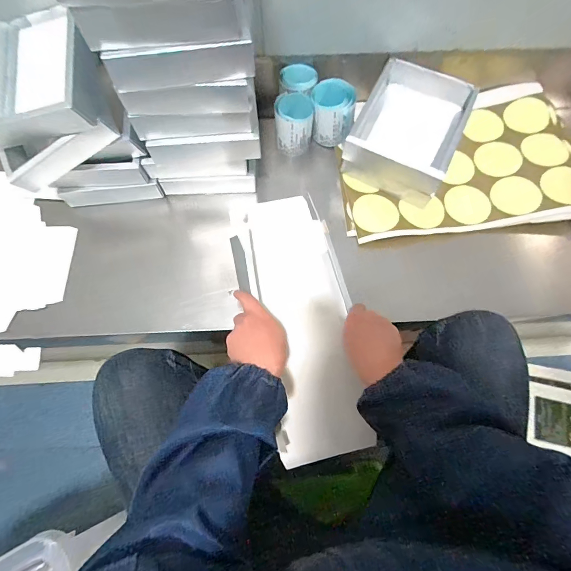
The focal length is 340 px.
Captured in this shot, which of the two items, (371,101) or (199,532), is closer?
(199,532)

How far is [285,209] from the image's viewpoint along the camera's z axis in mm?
600

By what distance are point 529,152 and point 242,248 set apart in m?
0.578

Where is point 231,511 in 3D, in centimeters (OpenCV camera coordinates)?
(-4.9, 20.4, 30.8)

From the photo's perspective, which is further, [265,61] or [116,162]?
[265,61]

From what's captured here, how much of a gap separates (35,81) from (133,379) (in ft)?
1.466

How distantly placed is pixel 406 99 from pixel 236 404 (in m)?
0.608

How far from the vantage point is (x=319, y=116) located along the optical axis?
0.596 m

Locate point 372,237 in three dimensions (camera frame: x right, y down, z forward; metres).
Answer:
(0.149, -0.081, 0.580)

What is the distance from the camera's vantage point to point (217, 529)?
0.295 m

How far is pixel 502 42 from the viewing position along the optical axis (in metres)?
0.843

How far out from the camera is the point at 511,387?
16.86 inches

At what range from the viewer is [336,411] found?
1.652 feet

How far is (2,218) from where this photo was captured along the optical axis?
23.25 inches

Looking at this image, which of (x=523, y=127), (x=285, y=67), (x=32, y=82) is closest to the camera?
(x=32, y=82)

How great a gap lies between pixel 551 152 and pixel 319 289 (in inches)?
20.34

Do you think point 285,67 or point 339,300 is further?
point 285,67

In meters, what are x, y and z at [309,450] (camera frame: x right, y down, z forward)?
(0.035, 0.233, 0.481)

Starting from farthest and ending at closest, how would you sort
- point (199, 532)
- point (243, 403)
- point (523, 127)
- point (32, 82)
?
point (523, 127)
point (32, 82)
point (243, 403)
point (199, 532)

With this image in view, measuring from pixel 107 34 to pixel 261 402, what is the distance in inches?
16.50

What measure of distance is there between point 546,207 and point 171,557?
72.6 centimetres

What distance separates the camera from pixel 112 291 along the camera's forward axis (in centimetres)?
74.4

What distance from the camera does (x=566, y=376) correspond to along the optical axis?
0.870 meters
